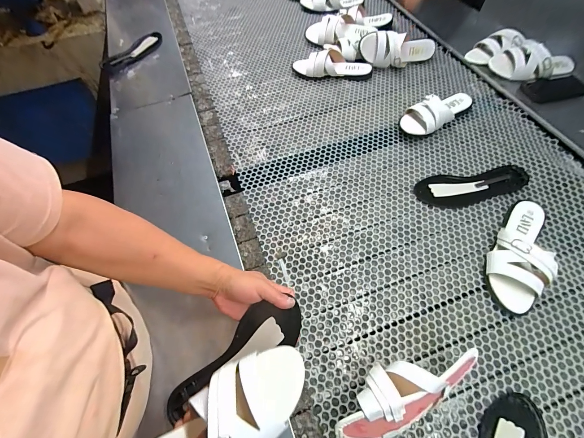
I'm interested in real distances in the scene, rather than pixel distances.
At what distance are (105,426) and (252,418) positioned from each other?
0.148 m

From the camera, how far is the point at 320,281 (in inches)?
21.42

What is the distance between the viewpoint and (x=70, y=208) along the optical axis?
12.33 inches

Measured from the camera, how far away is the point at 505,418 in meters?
0.424

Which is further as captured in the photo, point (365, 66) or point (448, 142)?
point (365, 66)

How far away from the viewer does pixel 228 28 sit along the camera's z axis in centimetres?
104.5

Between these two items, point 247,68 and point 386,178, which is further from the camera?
point 247,68

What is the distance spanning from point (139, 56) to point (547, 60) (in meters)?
1.240

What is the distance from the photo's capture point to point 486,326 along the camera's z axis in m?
0.493

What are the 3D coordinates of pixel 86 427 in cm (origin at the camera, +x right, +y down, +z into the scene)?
(-18.5, 18.8, 24.4)

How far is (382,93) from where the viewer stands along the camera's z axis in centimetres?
84.0

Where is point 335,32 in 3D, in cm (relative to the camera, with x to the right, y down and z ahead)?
(14.9, -63.5, 92.5)

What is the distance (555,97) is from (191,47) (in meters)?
1.146

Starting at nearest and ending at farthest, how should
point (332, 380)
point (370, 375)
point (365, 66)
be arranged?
point (370, 375), point (332, 380), point (365, 66)

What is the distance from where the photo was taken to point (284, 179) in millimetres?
672

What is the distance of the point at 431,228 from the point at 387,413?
0.372 m

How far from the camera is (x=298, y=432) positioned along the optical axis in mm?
424

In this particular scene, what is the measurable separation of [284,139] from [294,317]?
1.645 ft

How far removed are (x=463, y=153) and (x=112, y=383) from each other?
2.695ft

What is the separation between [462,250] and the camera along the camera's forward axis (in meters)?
0.569

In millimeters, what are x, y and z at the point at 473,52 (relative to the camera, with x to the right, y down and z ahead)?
(565, -519, 845)

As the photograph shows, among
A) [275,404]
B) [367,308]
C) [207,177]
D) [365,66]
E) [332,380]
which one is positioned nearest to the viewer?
[275,404]

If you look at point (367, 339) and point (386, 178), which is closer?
point (367, 339)
